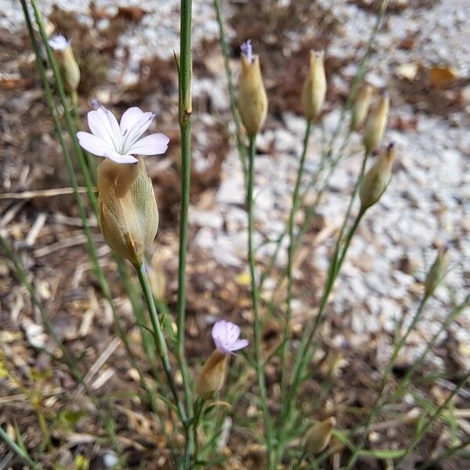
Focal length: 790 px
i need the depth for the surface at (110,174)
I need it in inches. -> 3.8
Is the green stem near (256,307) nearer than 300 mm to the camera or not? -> Yes
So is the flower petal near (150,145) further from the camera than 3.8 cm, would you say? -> Yes
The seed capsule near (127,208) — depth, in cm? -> 9.9
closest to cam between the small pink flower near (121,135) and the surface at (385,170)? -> small pink flower near (121,135)
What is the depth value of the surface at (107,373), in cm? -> 20.6
